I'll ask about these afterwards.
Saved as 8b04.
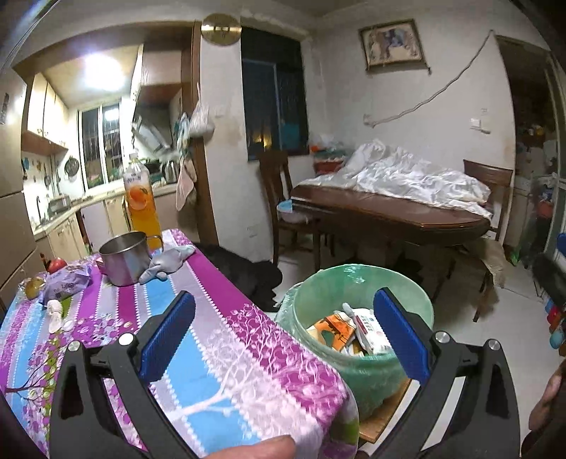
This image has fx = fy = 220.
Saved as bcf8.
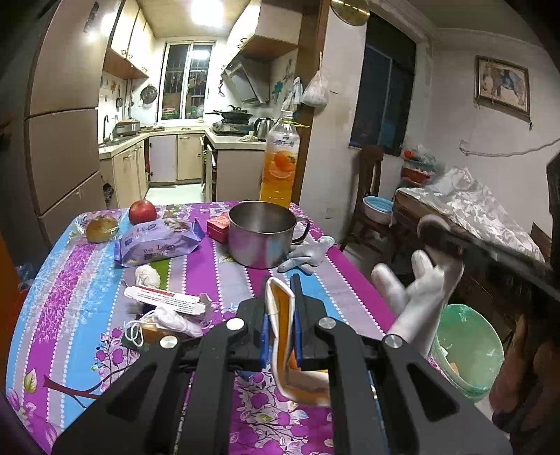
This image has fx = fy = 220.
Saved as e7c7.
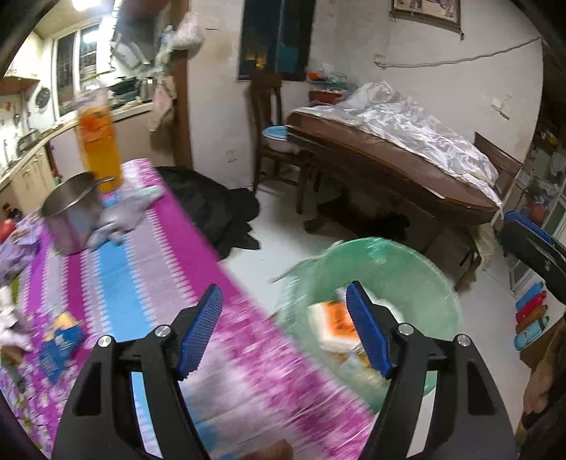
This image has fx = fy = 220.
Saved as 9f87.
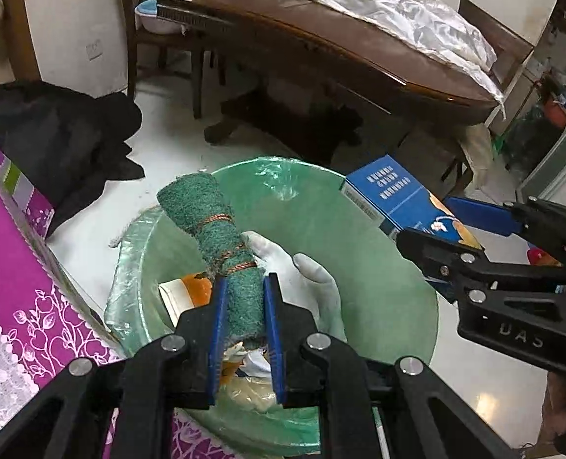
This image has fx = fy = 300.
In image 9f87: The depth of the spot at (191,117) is 1354 millimeters.
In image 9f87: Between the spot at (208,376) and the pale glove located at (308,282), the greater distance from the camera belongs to the pale glove located at (308,282).
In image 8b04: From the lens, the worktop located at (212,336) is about 284 millimeters away.
